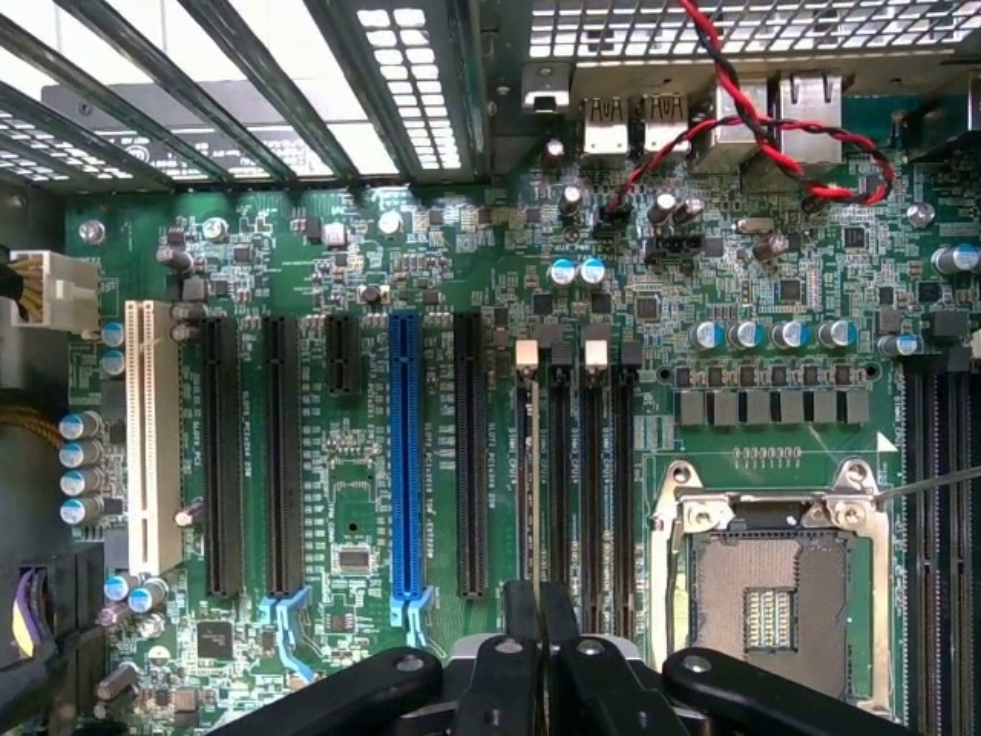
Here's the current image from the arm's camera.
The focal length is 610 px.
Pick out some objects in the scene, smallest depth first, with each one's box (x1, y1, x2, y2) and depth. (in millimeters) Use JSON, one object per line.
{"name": "white power connector", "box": [11, 250, 100, 333], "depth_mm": 184}
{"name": "cylindrical capacitor", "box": [647, 193, 678, 227], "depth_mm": 184}
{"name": "cylindrical capacitor", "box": [930, 244, 981, 276], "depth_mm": 184}
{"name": "cylindrical capacitor", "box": [877, 333, 920, 357], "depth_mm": 185}
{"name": "white PCI slot", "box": [124, 301, 182, 575], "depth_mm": 186}
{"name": "cylindrical capacitor", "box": [817, 319, 857, 350], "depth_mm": 186}
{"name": "cylindrical capacitor", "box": [771, 320, 809, 350], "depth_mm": 187}
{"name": "cylindrical capacitor", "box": [576, 256, 605, 287], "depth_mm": 187}
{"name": "cylindrical capacitor", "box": [690, 320, 723, 351], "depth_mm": 187}
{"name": "cylindrical capacitor", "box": [727, 320, 765, 350], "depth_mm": 187}
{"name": "cylindrical capacitor", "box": [549, 258, 576, 288], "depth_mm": 188}
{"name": "cylindrical capacitor", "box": [60, 497, 104, 526], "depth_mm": 192}
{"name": "cylindrical capacitor", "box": [60, 466, 107, 497], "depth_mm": 193}
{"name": "black PCIe slot", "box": [454, 313, 489, 598], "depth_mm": 194}
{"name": "cylindrical capacitor", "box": [58, 440, 103, 469], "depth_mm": 194}
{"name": "black PCIe slot", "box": [201, 317, 244, 598], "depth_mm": 194}
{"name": "cylindrical capacitor", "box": [58, 411, 104, 440], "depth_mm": 194}
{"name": "cylindrical capacitor", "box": [129, 578, 169, 615], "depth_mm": 194}
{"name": "cylindrical capacitor", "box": [95, 662, 139, 701], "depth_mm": 197}
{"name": "black PCIe slot", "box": [262, 317, 303, 596], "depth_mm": 197}

